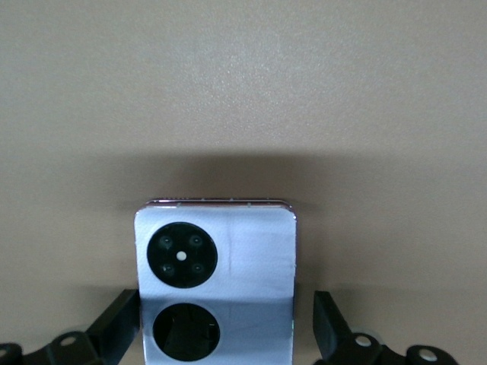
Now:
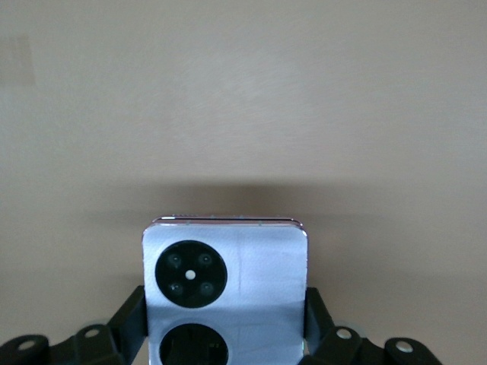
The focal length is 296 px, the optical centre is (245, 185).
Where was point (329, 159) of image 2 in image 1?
[384, 88]
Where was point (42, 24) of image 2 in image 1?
out of view
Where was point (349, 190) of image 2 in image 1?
[409, 133]
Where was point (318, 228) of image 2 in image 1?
[363, 185]
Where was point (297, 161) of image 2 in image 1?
[340, 91]
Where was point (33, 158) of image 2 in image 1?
out of view
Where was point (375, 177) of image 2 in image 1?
[447, 115]
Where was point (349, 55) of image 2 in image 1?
out of view
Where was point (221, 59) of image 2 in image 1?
out of view
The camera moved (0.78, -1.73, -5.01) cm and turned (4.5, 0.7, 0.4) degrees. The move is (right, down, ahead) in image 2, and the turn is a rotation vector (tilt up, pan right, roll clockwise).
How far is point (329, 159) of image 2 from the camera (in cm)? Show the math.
Same point in image 1: (384, 88)
Lens distortion: small
Corrected for the turn = (384, 88) rotated by (-4.5, -0.7, -0.4) degrees = (376, 113)
Parallax in x = 376 − 329 = 47 px
Pixels from centre = 376 − 245 = 131 px
Depth = (focal length × move right − pixels from centre × move ahead) / parallax = (296 × 0.78 − 131 × (-5.01)) / 47 = (230.88 − (-656.31)) / 47 = 887.19 / 47 = 18.9 cm
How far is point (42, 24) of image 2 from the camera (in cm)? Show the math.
Same point in image 1: out of view, so can't triangulate
Estimated depth ≈ 17.7 cm
